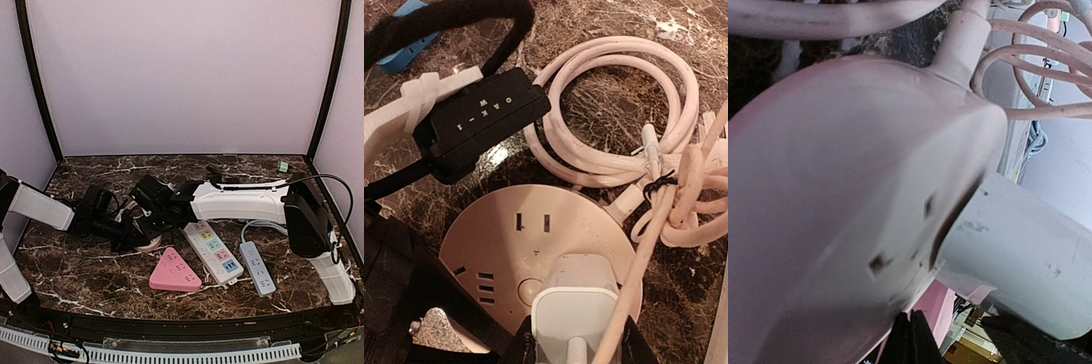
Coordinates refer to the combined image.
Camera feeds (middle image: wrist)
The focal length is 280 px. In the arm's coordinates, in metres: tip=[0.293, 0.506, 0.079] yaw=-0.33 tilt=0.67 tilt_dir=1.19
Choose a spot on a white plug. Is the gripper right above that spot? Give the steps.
White plug: at (575, 311)
Where the gripper would land: (576, 326)
Error right in the image ≈ -0.001 m
Error up in the image ≈ 0.010 m
Image right, in the arm's axes = (cos(yaw), sin(yaw)) = (cos(-0.33), sin(-0.33)) = (0.946, -0.324)
Image up, in the arm's axes = (-sin(yaw), cos(yaw)) = (0.324, 0.946)
Move = error right × image right + error up × image up = -0.001 × (0.946, -0.324) + 0.010 × (0.324, 0.946) = (0.002, 0.010) m
Target = tip + move = (0.293, 0.506) + (0.002, 0.010) = (0.295, 0.516) m
Length of the move = √(0.002² + 0.010²) = 0.010 m
Lined up (within 0.02 m)? 0.010 < 0.02, so yes
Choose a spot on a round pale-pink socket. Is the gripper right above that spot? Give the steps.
Round pale-pink socket: at (507, 242)
Where the gripper would land: (576, 326)
Error right in the image ≈ -0.032 m
Error up in the image ≈ 0.032 m
Image right, in the arm's axes = (cos(yaw), sin(yaw)) = (cos(-0.33), sin(-0.33)) = (0.946, -0.324)
Image up, in the arm's axes = (-sin(yaw), cos(yaw)) = (0.324, 0.946)
Move = error right × image right + error up × image up = -0.032 × (0.946, -0.324) + 0.032 × (0.324, 0.946) = (-0.020, 0.041) m
Target = tip + move = (0.293, 0.506) + (-0.020, 0.041) = (0.273, 0.547) m
Length of the move = √((-0.020)² + 0.041²) = 0.046 m
Lined up (within 0.02 m)? 0.046 ≥ 0.02, so no
